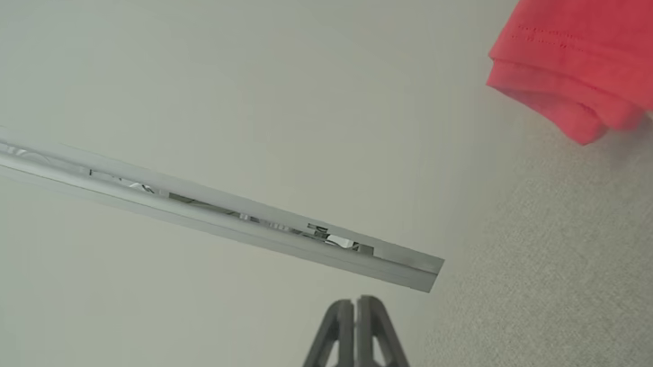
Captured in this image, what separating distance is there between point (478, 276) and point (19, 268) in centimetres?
78.9

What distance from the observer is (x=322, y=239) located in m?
0.754

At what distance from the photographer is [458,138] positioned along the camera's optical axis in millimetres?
698

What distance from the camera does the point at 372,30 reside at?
0.663m

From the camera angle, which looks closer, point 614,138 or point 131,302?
point 614,138

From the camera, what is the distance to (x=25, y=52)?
0.692 metres

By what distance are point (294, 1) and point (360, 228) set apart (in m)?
0.341

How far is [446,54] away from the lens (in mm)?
666

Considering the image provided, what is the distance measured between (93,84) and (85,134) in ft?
0.254

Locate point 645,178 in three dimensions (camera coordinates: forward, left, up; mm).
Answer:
(208, -153, 3)

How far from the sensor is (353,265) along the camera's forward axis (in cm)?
75.8

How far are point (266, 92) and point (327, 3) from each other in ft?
0.478

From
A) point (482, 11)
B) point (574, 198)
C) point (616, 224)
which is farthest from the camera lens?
point (482, 11)

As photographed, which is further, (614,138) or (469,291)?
(469,291)

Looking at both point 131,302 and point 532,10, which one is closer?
point 532,10

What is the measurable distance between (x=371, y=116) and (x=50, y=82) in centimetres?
46.9

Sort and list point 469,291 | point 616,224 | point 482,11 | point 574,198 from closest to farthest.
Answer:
point 616,224 < point 574,198 < point 469,291 < point 482,11

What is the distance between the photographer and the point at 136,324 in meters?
0.799

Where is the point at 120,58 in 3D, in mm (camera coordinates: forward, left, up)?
(690, 290, 173)

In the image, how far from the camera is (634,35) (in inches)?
7.16

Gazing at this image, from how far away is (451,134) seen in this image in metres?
0.697

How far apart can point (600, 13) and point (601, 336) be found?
0.481ft

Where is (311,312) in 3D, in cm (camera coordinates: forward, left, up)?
(77.9, 2.8, -23.2)
